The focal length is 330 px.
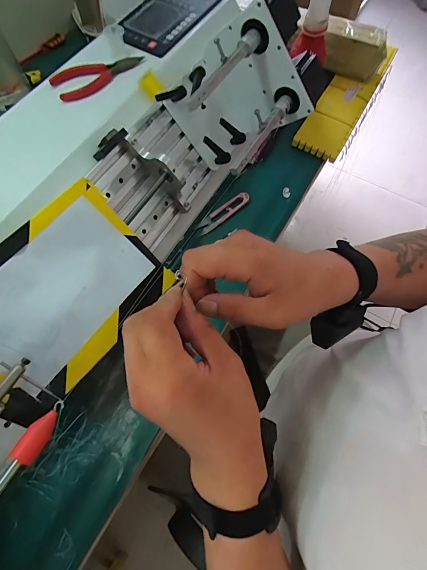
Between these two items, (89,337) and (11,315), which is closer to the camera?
(11,315)

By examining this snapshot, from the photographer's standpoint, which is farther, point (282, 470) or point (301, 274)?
point (282, 470)

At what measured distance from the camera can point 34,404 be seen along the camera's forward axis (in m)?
0.315

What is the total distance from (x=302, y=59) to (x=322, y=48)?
0.592 ft

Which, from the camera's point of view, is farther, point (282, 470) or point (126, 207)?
point (126, 207)

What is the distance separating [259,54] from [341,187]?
123.9cm

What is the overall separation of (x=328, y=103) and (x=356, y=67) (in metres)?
0.096

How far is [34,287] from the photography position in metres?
0.319

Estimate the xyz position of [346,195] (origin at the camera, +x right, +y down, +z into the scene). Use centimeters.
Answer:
(62.3, -41.9, 154.0)

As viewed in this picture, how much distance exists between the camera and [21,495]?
1.154 feet

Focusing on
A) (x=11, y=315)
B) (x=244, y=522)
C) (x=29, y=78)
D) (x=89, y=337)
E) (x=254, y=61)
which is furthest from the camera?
(x=29, y=78)

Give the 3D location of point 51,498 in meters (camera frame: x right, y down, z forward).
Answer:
(-0.176, 0.232, 0.356)

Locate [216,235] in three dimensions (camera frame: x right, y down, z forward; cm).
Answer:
(0.4, -7.4, 48.8)

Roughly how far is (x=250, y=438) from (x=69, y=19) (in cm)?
82.0

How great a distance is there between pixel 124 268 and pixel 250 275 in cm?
16.4

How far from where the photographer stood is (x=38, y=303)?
32.0 cm

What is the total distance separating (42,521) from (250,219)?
45.5 centimetres

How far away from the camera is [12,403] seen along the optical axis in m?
0.295

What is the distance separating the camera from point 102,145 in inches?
15.16

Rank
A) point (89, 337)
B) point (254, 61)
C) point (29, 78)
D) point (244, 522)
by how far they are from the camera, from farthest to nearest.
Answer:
point (29, 78), point (254, 61), point (89, 337), point (244, 522)

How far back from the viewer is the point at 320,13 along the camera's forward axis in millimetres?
509

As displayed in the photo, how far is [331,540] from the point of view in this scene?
0.767 ft

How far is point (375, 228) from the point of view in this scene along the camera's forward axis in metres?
1.648
